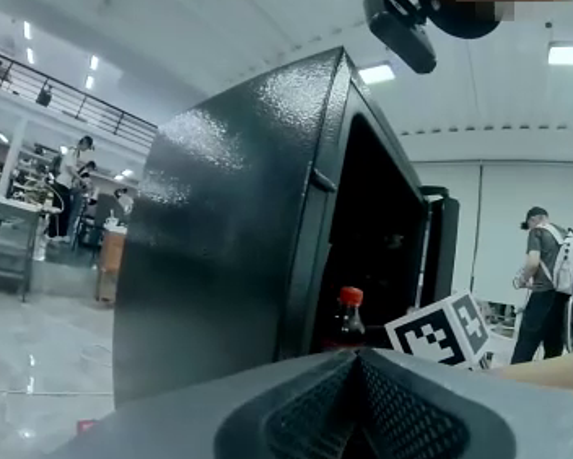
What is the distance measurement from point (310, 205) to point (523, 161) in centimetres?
405.9

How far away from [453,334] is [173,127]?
44.6 centimetres

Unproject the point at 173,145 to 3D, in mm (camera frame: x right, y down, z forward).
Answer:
(-166, -117, 348)

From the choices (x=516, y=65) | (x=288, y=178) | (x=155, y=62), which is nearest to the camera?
(x=288, y=178)

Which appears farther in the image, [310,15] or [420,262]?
[310,15]

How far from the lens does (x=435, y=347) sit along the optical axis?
0.164 metres

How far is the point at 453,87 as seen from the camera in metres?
2.213

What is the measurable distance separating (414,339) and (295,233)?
0.134 meters

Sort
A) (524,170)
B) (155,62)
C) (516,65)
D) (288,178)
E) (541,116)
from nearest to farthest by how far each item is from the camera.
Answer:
1. (288,178)
2. (516,65)
3. (541,116)
4. (524,170)
5. (155,62)

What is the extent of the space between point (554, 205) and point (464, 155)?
4.968ft

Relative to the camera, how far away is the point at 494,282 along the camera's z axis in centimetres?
249.7

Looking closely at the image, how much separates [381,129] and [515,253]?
11.836 ft

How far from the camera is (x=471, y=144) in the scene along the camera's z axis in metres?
2.814

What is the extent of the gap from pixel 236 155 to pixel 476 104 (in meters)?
3.528

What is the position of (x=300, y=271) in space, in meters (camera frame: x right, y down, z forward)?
(0.009, 0.027, 0.163)

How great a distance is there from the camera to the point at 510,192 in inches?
97.57

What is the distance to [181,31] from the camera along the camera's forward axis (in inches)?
105.61

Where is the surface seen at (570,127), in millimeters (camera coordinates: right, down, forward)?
(3648, -1414, 1696)

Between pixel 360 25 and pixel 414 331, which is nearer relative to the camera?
pixel 414 331

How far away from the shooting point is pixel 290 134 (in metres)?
0.185

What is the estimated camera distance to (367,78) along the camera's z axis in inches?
85.85

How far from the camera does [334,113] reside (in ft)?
0.574

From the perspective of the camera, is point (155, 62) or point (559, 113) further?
point (155, 62)
